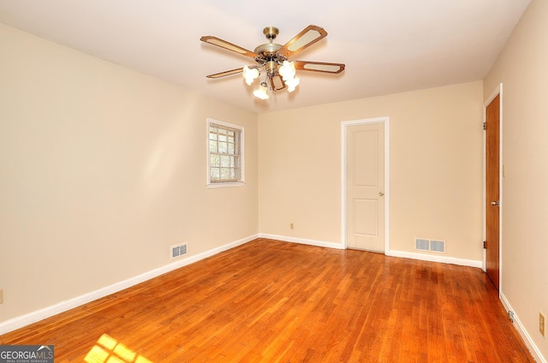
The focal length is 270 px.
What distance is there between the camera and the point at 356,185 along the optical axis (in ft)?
14.8

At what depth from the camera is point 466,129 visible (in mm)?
3689

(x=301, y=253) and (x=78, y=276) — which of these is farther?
(x=301, y=253)

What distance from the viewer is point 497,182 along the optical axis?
9.72ft

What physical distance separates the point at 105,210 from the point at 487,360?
354cm

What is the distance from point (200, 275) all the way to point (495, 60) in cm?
419

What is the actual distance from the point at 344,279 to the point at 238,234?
220 centimetres

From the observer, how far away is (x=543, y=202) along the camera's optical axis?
1753mm

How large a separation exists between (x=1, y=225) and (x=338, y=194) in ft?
13.5

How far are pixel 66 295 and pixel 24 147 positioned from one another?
1415 mm

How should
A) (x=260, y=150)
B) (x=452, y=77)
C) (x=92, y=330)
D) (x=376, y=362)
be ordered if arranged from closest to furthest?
(x=376, y=362) → (x=92, y=330) → (x=452, y=77) → (x=260, y=150)

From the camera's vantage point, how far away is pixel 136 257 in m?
3.21

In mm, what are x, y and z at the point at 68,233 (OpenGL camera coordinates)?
(-1979, -500, -2617)

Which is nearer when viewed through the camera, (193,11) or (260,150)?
(193,11)

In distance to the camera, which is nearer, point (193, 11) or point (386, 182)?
point (193, 11)

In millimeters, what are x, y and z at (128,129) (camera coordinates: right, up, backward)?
(-1681, 597, -3123)

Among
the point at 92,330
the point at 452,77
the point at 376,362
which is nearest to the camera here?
the point at 376,362

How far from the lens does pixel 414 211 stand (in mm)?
4051

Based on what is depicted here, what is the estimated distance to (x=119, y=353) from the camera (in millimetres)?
1949

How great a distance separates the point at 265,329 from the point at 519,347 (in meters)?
1.89

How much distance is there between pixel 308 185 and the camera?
16.2ft

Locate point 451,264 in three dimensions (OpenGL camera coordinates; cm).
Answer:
(247, -116, -377)

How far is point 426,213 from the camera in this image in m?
3.97
